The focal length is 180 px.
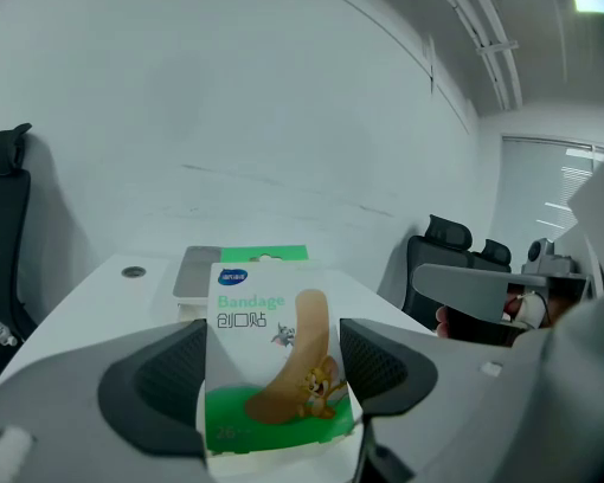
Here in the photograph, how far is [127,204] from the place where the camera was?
1.273 feet

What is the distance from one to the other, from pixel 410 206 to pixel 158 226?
1.26 m

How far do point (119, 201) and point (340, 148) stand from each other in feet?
2.70

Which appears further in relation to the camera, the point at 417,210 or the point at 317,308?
the point at 417,210

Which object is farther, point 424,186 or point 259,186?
point 424,186

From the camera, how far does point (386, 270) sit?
3.510ft

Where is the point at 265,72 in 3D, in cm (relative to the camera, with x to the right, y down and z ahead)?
(-10.5, -58.2, 46.4)

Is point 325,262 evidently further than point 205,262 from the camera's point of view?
Yes

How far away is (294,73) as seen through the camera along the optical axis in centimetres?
50.8

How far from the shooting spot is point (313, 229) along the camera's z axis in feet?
2.38

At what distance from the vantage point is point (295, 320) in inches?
3.61

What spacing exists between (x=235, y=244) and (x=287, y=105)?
530 millimetres

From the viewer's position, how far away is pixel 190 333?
2.49 inches

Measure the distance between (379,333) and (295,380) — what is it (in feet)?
0.15

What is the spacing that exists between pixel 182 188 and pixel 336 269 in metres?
0.71

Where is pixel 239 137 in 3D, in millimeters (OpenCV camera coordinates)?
(-192, -335, 500)

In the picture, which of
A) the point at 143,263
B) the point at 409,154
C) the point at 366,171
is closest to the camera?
the point at 143,263

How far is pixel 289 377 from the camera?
75mm

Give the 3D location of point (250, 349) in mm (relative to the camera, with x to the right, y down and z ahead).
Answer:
(-24, 54, 79)

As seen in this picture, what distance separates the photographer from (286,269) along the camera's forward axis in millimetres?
105

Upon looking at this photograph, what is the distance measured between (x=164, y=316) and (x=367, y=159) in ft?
3.02

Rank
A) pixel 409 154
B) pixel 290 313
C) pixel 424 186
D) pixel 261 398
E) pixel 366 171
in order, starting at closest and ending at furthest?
1. pixel 261 398
2. pixel 290 313
3. pixel 366 171
4. pixel 409 154
5. pixel 424 186

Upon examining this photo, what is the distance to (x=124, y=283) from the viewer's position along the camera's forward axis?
0.30 m
